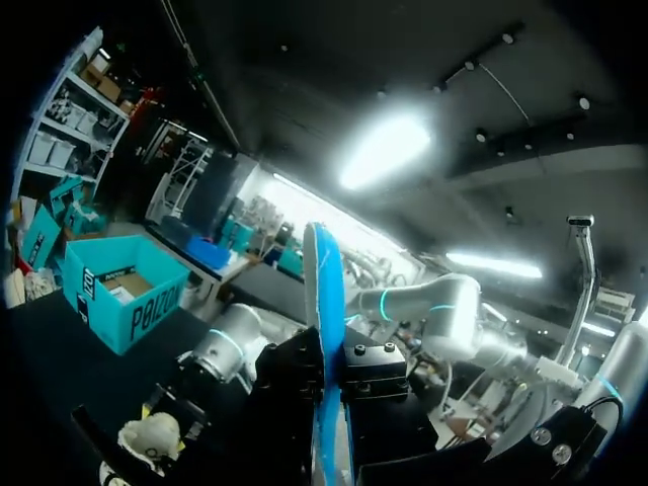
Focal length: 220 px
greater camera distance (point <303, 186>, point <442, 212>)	point <303, 186>
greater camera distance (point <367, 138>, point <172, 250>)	point <367, 138>
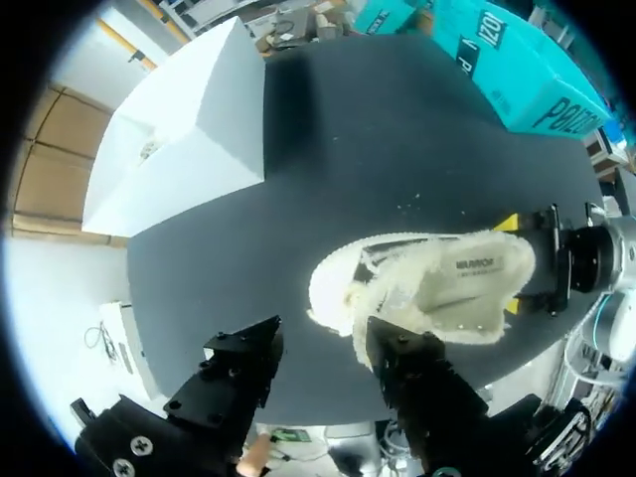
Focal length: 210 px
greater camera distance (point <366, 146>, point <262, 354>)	point <366, 146>
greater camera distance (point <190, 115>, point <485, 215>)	point <485, 215>
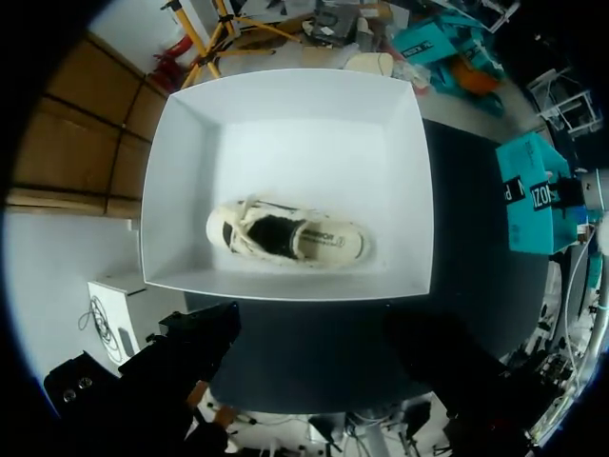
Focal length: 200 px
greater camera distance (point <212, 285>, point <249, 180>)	point <249, 180>
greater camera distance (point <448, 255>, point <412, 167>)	point <448, 255>
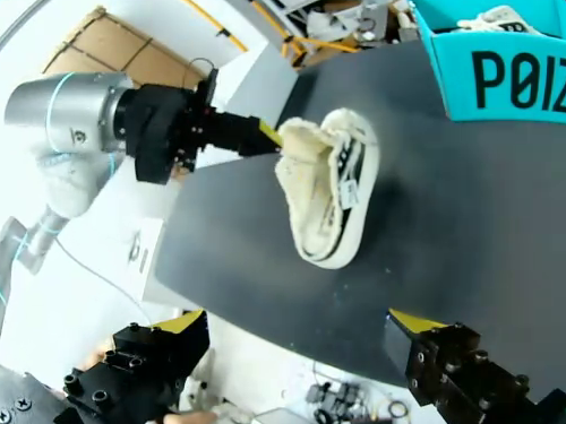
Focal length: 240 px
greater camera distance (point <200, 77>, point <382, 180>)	point <200, 77>
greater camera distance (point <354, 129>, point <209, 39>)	point <209, 39>
